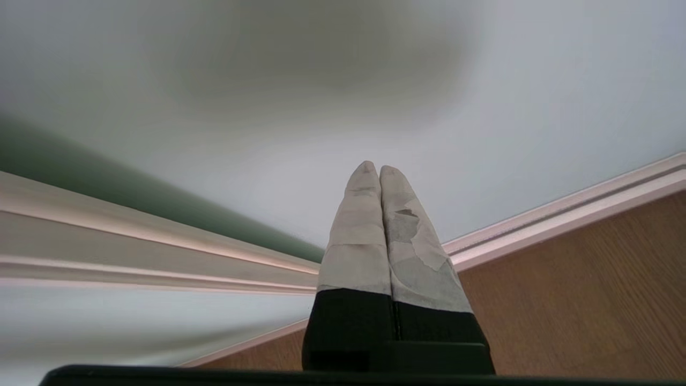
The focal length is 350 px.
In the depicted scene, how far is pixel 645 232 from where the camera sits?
2.270 feet

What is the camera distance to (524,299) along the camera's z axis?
688 millimetres

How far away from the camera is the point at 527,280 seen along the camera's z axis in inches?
27.41

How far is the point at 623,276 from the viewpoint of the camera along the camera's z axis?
2.216 feet

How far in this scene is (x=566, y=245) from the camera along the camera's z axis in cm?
70.1

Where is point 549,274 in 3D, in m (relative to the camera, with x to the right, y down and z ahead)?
(0.410, 0.158, 0.692)

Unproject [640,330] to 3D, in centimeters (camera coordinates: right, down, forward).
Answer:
(55.0, 25.2, 64.2)

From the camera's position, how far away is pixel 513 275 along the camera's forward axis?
2.307 ft

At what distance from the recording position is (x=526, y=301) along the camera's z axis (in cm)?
68.7

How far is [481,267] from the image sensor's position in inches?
28.29

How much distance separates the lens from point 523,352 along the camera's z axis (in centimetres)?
66.4

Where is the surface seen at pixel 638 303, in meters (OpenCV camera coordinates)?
(0.561, 0.207, 0.657)
